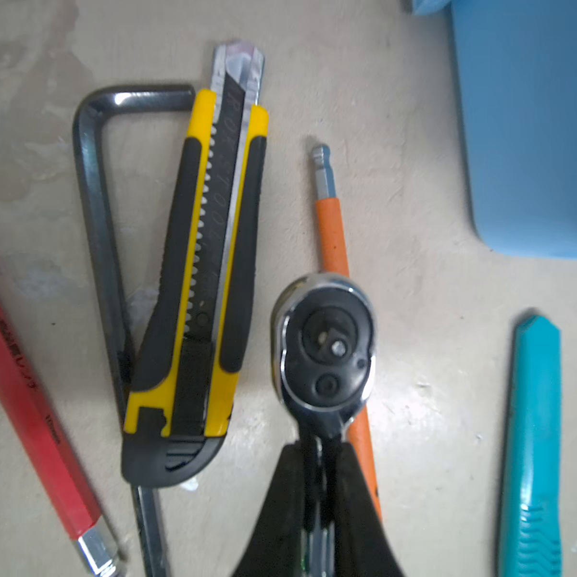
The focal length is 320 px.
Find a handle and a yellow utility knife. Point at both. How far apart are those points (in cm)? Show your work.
Handle: at (528, 533), depth ≈ 16.1 cm
Yellow utility knife: at (191, 353), depth ≈ 12.1 cm
Gap across the image ≈ 17.9 cm
Depth gap = 16.1 - 12.1 = 4.0 cm
Total distance = √(gap across the image² + depth gap²) = √(17.9² + 4.0²) = 18.3 cm
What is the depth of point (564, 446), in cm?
17.9
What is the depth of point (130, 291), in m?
0.13
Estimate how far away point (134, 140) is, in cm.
12.8
